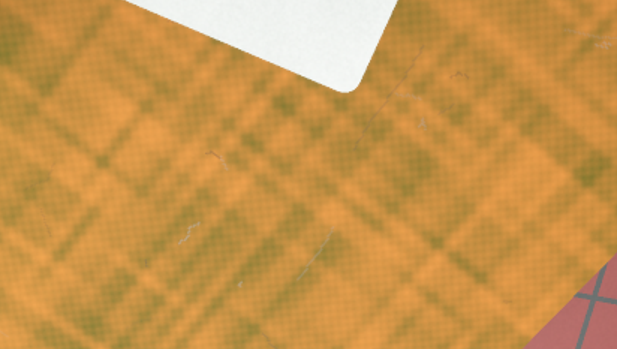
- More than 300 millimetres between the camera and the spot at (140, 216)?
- no
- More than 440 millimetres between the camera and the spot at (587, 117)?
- no
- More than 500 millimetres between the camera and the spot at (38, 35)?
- no
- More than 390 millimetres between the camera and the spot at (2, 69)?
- no
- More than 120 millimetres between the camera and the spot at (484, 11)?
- yes
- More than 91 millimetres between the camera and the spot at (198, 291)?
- yes
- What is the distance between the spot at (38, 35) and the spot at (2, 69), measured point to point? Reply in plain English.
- Estimated: 10 millimetres.
